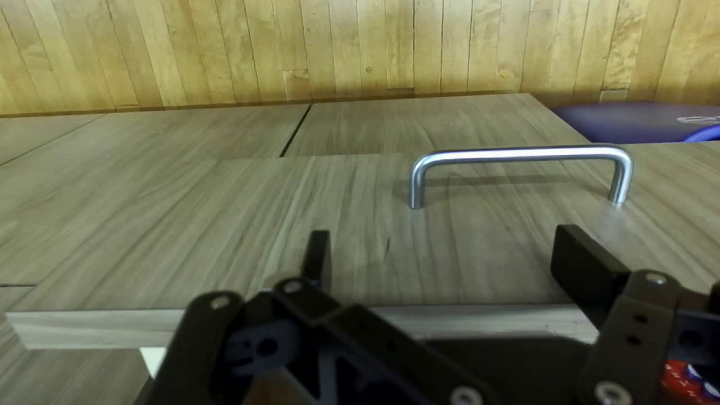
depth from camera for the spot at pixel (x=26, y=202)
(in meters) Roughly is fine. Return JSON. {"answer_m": 0.50}
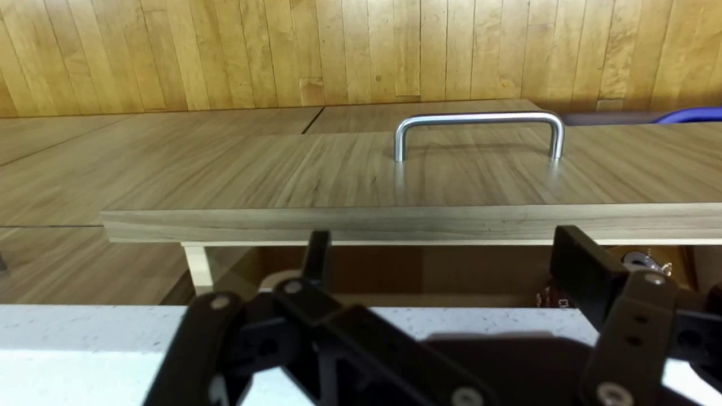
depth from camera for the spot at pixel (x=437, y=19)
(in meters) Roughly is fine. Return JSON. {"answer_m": 0.91}
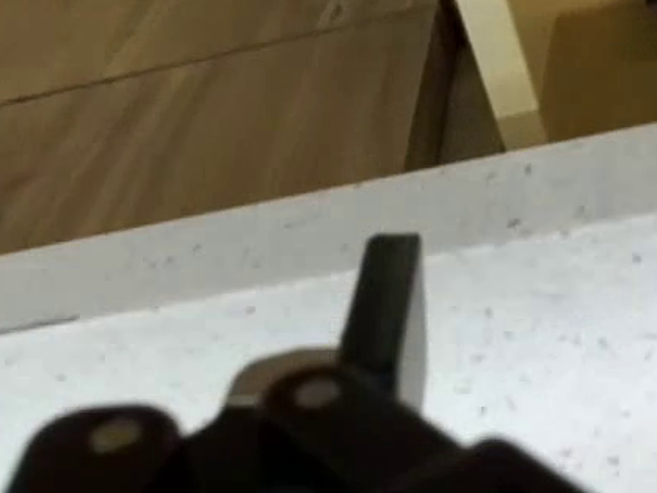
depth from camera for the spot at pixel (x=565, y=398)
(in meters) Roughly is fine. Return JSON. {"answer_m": 0.28}
